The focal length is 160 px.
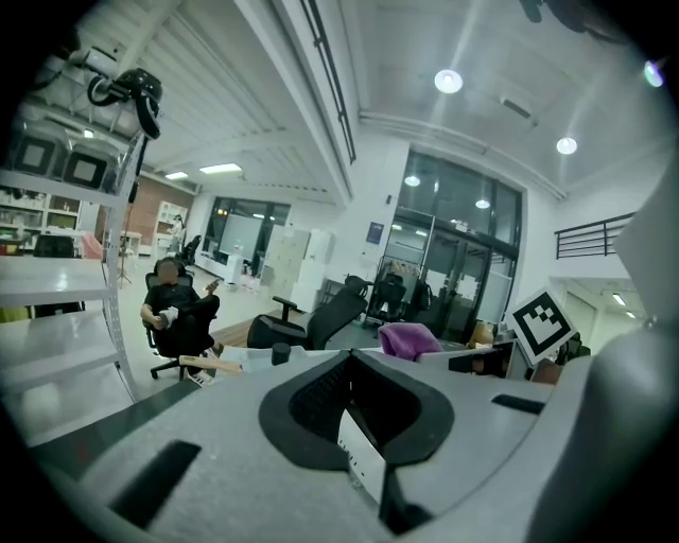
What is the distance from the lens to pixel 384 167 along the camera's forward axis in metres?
3.351

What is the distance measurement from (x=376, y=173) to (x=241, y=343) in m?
4.115

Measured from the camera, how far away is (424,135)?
9.798ft

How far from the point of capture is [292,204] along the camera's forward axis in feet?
11.949

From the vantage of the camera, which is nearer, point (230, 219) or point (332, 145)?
point (332, 145)

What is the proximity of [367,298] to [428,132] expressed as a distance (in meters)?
4.197

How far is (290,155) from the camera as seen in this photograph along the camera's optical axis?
2242 millimetres

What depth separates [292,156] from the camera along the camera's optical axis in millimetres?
2269

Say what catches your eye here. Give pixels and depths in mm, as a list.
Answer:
- cloth (408,340): 206 mm

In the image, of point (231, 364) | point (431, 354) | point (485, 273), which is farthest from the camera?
point (485, 273)

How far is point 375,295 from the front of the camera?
3284 millimetres

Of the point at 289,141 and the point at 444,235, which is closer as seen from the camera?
the point at 289,141

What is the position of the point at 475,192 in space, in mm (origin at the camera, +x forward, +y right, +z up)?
(3264, 3372, 2095)

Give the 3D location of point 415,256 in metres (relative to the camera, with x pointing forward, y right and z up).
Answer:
(3.412, 1.537, 0.368)

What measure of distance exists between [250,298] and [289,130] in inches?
128.22

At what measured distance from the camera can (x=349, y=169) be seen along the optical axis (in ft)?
8.528

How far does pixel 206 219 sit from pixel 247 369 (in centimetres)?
590.3

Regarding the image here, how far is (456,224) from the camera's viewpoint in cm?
327.4
